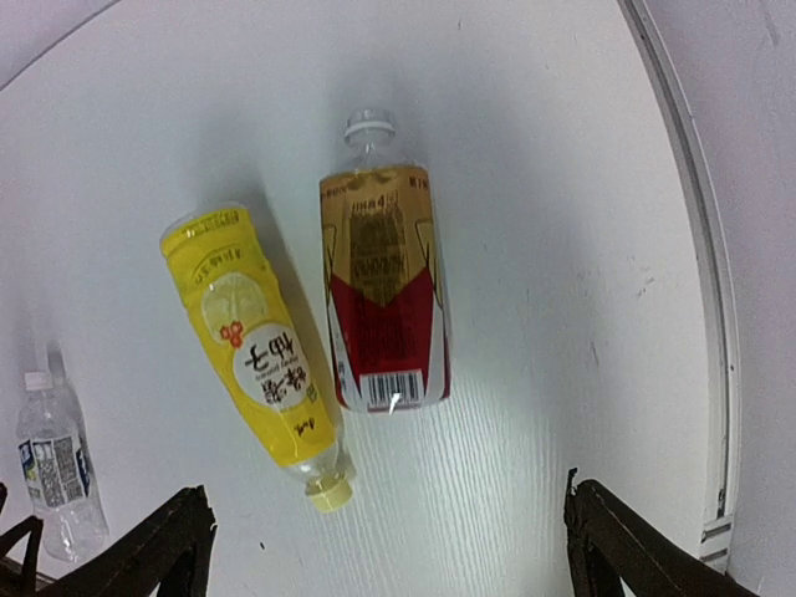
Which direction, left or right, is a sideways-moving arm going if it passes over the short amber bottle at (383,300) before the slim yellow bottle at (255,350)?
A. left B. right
A
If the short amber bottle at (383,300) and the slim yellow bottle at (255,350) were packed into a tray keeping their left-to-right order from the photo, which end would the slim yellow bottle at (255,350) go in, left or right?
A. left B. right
A
